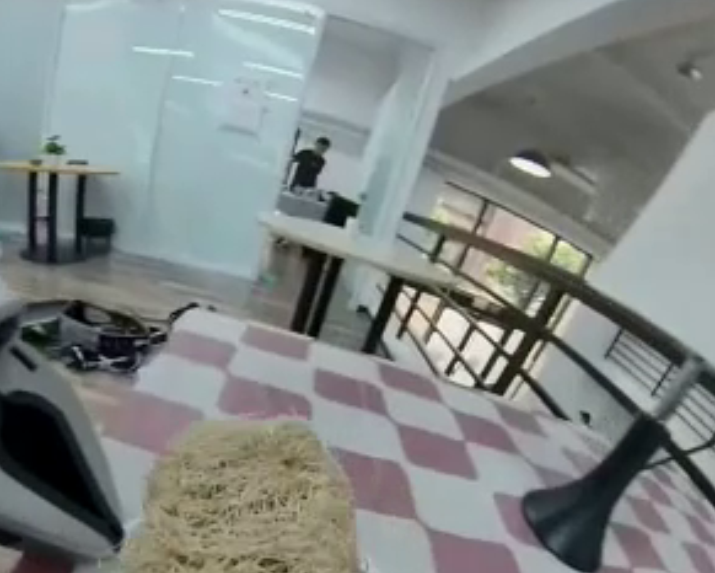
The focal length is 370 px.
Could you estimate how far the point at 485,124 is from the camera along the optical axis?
538.0cm

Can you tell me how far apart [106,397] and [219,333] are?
1218 mm

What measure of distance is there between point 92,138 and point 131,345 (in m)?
2.472

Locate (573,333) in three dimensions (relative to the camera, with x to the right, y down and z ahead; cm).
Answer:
(442.0, 71.8, 751.6)

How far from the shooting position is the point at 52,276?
222.9 centimetres

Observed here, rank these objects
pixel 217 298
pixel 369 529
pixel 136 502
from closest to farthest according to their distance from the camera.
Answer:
1. pixel 136 502
2. pixel 369 529
3. pixel 217 298

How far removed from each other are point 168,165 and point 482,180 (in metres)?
4.539

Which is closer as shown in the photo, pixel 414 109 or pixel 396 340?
pixel 396 340

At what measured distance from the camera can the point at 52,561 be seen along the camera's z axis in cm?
10.5

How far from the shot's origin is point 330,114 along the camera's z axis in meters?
4.081

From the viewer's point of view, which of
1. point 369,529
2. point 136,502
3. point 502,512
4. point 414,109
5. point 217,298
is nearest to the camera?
point 136,502

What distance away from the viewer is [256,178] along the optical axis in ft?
10.616

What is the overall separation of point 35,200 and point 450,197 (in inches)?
222.60

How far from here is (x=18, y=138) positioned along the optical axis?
2669 mm

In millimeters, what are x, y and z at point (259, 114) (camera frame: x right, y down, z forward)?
(-743, -1467, 3097)

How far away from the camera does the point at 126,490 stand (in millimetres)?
166

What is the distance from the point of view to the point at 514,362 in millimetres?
1529

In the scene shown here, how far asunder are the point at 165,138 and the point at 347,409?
3.401 metres

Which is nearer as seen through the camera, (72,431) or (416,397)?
(72,431)

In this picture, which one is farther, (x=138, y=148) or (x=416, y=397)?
(x=138, y=148)

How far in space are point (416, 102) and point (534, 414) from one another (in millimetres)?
3130

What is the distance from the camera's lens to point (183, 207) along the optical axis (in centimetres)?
317.8

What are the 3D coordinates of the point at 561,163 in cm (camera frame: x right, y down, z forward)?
(281.4, -178.0, 527.5)
